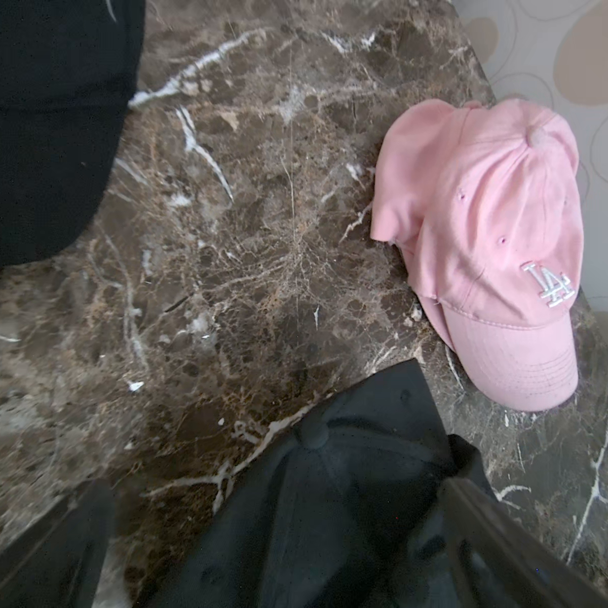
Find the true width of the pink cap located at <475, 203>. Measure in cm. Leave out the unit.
15

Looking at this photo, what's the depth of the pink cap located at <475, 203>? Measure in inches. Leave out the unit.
10

